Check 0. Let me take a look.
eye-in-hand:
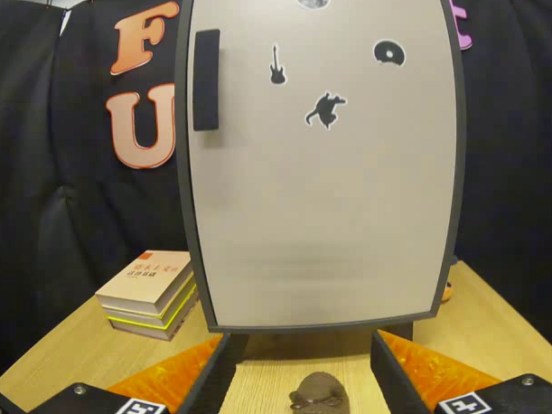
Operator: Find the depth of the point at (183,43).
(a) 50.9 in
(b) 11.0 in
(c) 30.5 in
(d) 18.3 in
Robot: (b)
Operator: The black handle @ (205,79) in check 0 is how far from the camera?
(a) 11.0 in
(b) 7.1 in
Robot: (a)
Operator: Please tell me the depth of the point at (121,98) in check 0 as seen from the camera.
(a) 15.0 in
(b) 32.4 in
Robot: (b)
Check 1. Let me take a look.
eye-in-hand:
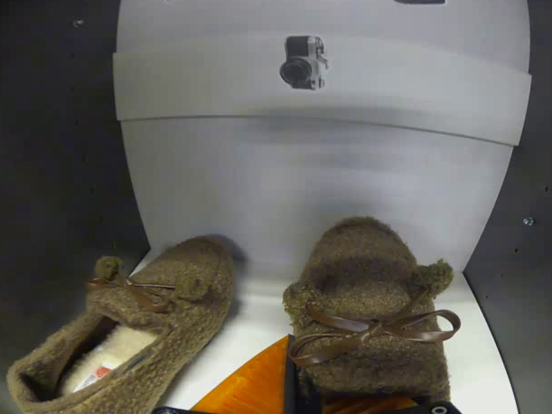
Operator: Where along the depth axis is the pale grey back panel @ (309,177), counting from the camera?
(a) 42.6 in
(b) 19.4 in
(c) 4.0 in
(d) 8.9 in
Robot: (d)
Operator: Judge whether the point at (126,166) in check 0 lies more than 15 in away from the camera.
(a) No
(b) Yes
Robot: (b)
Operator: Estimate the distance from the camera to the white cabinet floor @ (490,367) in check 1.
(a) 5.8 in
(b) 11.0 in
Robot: (a)
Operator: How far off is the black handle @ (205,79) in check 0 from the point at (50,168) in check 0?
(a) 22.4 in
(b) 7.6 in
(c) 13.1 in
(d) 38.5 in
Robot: (d)
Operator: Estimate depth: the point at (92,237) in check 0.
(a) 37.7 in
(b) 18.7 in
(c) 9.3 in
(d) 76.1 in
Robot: (a)
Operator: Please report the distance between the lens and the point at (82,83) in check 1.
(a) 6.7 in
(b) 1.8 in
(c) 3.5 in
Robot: (a)
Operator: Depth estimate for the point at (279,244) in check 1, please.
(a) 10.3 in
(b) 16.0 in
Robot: (a)
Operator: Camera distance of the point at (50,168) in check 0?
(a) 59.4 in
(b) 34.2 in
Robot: (b)
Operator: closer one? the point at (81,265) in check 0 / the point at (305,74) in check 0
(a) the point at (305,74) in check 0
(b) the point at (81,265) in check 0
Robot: (a)
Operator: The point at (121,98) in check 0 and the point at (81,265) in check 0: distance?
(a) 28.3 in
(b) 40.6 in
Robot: (a)
